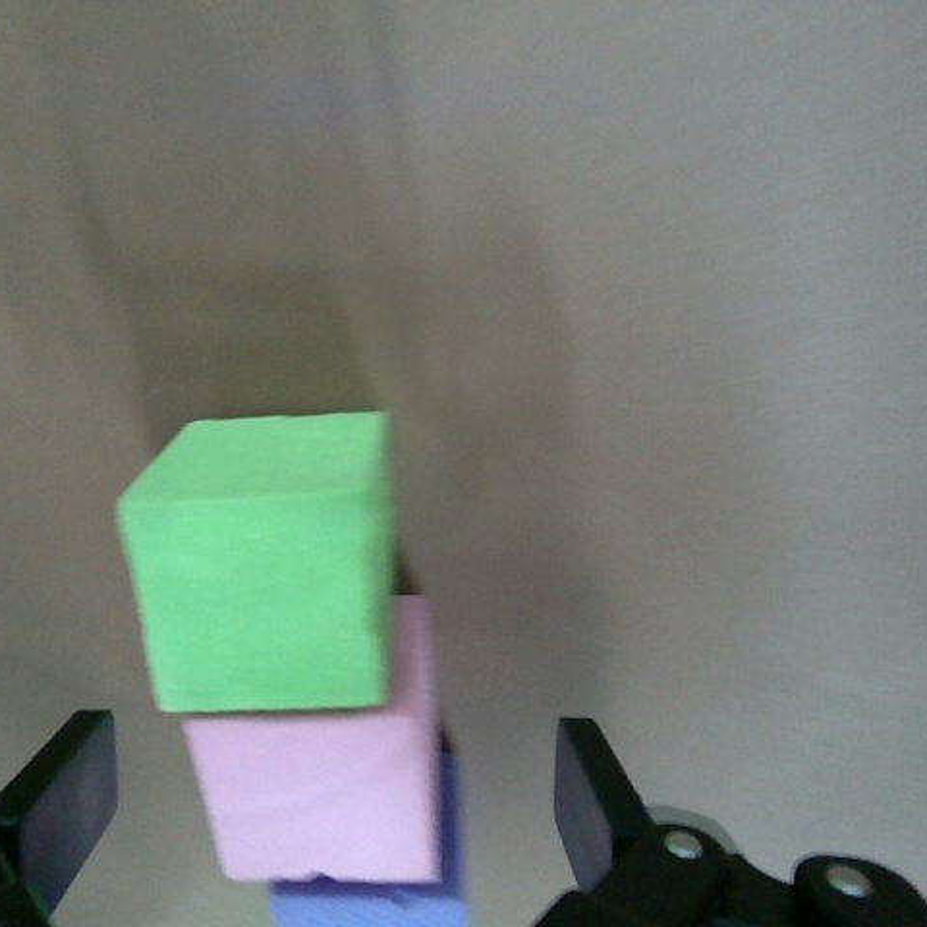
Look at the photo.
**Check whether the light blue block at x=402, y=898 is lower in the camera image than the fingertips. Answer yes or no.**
Yes.

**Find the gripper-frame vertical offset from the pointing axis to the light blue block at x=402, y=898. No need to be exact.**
Down by 0.07 m.

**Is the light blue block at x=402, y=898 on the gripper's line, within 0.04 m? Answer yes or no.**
No.

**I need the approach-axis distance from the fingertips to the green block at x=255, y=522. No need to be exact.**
0.01 m.

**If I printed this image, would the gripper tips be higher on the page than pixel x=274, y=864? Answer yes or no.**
Yes.

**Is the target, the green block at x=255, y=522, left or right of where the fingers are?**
Left.

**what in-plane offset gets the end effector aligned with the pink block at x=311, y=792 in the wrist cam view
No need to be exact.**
Left by 0.01 m, then down by 0.03 m.

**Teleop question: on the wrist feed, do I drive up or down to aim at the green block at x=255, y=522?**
Up.

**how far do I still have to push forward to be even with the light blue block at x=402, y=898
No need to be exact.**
0.05 m.

